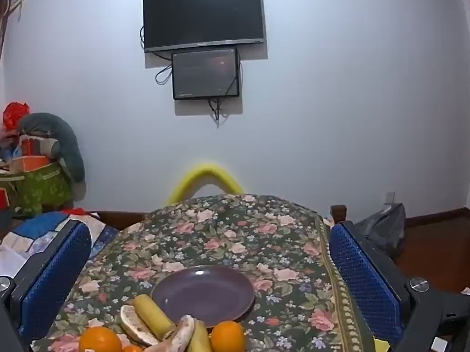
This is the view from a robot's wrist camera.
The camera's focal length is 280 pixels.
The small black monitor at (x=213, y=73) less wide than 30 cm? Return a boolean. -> false
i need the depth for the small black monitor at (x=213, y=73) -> 160.2 cm
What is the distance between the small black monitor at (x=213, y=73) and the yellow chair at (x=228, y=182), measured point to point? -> 66.7 cm
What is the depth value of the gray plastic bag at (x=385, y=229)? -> 133.8 cm
